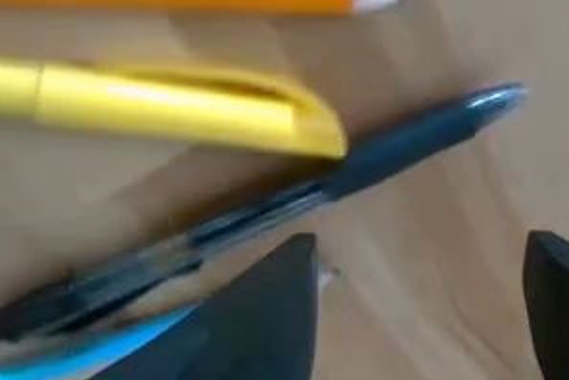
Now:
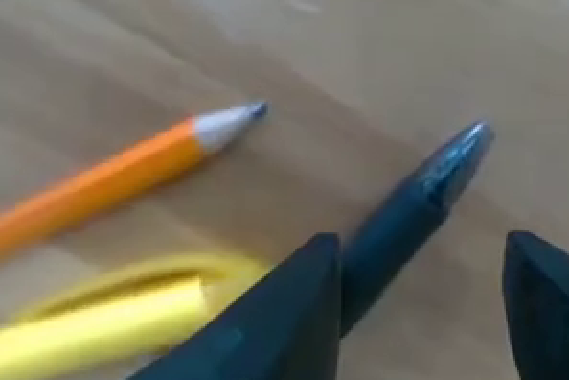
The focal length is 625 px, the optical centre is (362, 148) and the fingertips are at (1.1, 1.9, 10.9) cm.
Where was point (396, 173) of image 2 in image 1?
[446, 87]
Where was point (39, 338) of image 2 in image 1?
[127, 97]
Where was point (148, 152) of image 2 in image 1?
out of view
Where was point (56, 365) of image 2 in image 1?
[138, 127]
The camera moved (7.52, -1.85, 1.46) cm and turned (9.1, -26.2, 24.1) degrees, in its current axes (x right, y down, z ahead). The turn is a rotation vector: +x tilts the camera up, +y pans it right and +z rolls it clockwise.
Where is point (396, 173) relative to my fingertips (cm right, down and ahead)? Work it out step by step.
Match in image 1: (446, 87)
Lens distortion: small
Without the rotation = (446, 87) rotated by (-9.1, 26.2, -24.1) degrees = (751, 82)
Disparity in x = 751 - 396 = 355 px
Pixels from centre = 751 - 362 = 389 px
Depth = (focal length × move right - pixels from centre × move ahead) / disparity = (625 × 7.52 - 389 × 1.46) / 355 = (4700 - 567.94) / 355 = 4132.06 / 355 = 11.6 cm
Right of the camera = (x - centre x) × depth / focal length = (396 - 362) × 11.6 / 625 = 0.6 cm
Down from the camera = (y - centre y) × depth / focal length = (173 - 148) × 11.6 / 625 = 0.5 cm
Offset = (right, down, depth) - fingertips = (0.6, 0.5, 11.6) - (1.1, 1.9, 10.9) = (-0.5, -1.4, 0.7) cm
Between the fingers? maybe
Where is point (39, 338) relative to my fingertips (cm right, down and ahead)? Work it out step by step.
Match in image 1: (127, 97)
Lens distortion: small
Without the rotation = (127, 97) rotated by (-9.1, 26.2, -24.1) degrees = (435, 232)
Disparity in x = 435 - 39 = 396 px
Pixels from centre = 435 - 362 = 73 px
Depth = (focal length × move right - pixels from centre × move ahead) / disparity = (625 × 7.52 - 73 × 1.46) / 396 = (4700 - 106.58) / 396 = 4593.42 / 396 = 11.6 cm
Right of the camera = (x - centre x) × depth / focal length = (39 - 362) × 11.6 / 625 = -6.0 cm
Down from the camera = (y - centre y) × depth / focal length = (338 - 148) × 11.6 / 625 = 3.5 cm
Offset = (right, down, depth) - fingertips = (-6.0, 3.5, 11.6) - (1.1, 1.9, 10.9) = (-7.1, 1.6, 0.7) cm
Between the fingers? no
